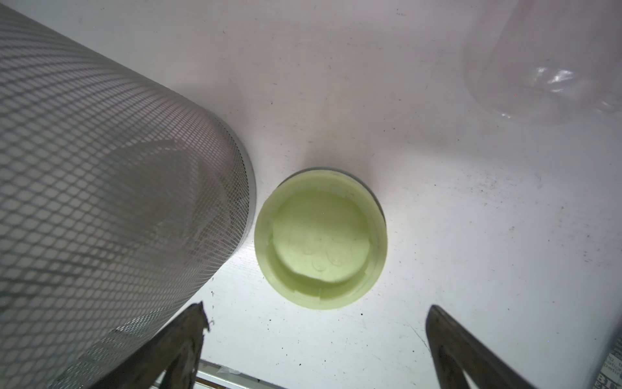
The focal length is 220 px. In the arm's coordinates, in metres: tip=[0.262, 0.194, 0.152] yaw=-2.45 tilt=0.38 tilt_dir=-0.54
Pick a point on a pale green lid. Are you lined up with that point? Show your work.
Pale green lid: at (320, 229)
Going straight down, the gripper lands at: (323, 270)
Error right in the picture ≈ -0.002 m
Error up in the picture ≈ 0.026 m
Picture right, in the arm's axes = (cos(yaw), sin(yaw)) = (cos(-2.45), sin(-2.45)) = (-0.770, -0.638)
Picture up, in the arm's axes = (-sin(yaw), cos(yaw)) = (0.638, -0.770)
Move = error right · picture right + error up · picture up = -0.002 · (-0.770, -0.638) + 0.026 · (0.638, -0.770) = (0.018, -0.019) m
Goal = tip + move = (0.262, 0.194) + (0.018, -0.019) = (0.280, 0.175) m
Distance to move = √(0.018² + (-0.019)²) = 0.026 m
Lined up (within 0.02 m)? 0.026 ≥ 0.02, so no
